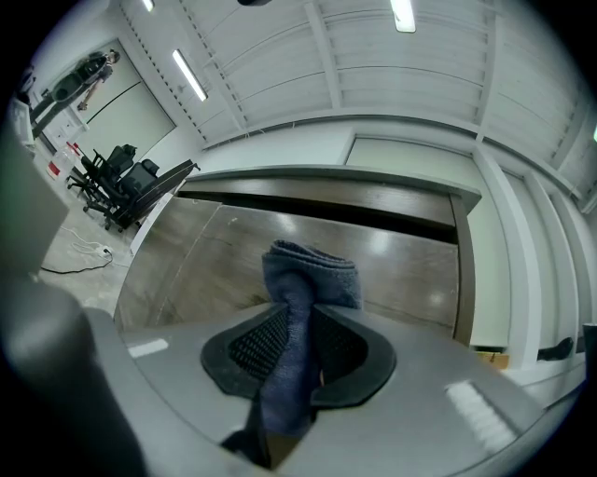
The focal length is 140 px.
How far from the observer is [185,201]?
33.5 centimetres

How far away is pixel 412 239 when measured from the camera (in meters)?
0.118

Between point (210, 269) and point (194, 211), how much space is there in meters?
0.197

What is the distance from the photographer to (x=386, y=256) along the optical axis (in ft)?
0.391

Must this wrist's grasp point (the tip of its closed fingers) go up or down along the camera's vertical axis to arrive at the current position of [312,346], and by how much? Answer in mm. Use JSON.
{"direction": "down", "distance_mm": 36}

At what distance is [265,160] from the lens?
1.428 m

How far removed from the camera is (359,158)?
1.253m

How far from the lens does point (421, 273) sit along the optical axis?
0.332ft

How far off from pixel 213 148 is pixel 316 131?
9.113 ft

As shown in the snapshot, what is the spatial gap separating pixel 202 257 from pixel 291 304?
17.6 centimetres

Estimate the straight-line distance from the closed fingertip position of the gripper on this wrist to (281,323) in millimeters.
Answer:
21

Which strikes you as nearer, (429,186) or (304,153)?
(429,186)

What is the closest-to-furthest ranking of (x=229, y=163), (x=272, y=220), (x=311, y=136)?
(x=272, y=220), (x=311, y=136), (x=229, y=163)

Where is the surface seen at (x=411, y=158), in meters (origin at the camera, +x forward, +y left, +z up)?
(1.082, -1.072, 0.783)

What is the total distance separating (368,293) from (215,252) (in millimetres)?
205

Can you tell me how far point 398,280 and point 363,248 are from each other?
0.044 m

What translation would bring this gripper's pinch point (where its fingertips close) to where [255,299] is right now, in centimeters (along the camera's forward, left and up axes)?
(2.8, 4.4, -1.2)

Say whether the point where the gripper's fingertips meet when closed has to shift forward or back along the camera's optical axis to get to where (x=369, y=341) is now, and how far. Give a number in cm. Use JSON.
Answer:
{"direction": "back", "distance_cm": 5.1}

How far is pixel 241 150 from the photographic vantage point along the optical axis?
1.892 meters

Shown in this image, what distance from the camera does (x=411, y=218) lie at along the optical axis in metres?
0.129

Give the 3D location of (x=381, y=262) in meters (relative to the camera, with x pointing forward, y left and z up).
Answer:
(0.118, -0.071, -0.023)

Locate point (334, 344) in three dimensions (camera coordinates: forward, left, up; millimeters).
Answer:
(78, -20, -71)

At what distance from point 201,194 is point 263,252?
312 millimetres

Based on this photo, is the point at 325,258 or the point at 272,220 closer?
the point at 325,258

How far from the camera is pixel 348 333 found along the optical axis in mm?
68

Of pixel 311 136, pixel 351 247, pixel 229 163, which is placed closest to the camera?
pixel 351 247

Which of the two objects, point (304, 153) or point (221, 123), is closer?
point (304, 153)
